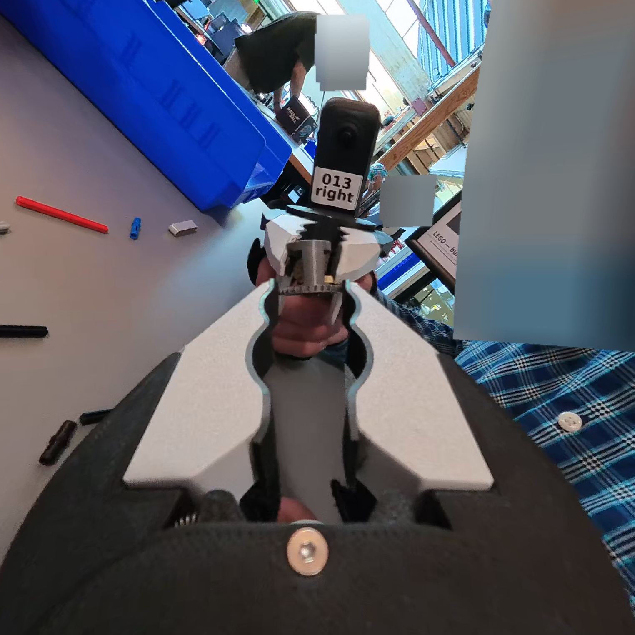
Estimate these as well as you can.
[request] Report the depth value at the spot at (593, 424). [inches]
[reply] 7.5 in.
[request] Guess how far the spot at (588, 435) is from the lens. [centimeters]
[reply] 18.8 cm.
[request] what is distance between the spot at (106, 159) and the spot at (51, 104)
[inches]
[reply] 2.2 in.
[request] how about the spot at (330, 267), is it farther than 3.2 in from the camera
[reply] Yes.
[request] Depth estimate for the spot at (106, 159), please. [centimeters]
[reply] 27.8 cm.
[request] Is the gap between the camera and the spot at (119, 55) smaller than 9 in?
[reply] No.
